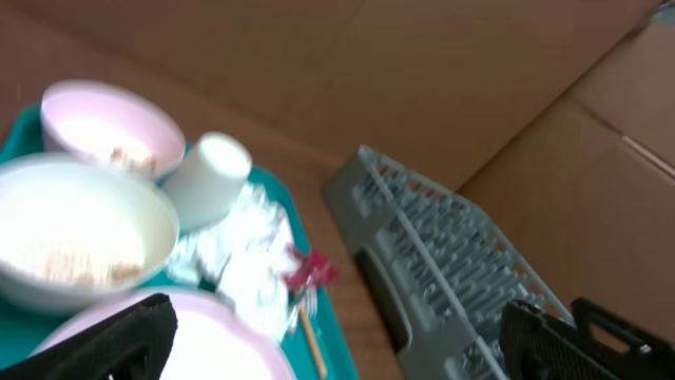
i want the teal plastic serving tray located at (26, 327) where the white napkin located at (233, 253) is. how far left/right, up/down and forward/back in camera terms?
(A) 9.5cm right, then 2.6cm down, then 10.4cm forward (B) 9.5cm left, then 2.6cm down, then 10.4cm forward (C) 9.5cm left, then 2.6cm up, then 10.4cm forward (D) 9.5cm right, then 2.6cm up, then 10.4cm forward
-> D
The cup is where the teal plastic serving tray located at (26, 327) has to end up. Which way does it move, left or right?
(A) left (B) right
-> B
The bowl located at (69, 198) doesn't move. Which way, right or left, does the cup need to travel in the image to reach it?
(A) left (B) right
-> A
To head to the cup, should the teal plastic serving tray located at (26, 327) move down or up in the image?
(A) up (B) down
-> A
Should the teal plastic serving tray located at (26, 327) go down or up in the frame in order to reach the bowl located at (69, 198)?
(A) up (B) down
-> A
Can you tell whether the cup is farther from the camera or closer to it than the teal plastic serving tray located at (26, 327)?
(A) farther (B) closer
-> A
